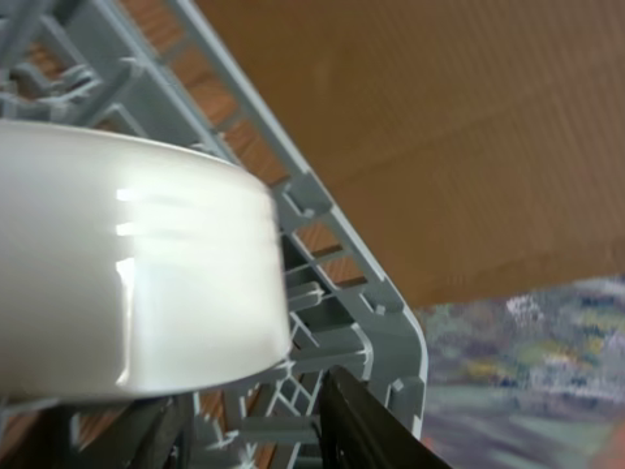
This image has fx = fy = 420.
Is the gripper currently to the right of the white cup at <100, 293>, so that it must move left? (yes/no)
yes
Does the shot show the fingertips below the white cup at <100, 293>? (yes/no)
yes
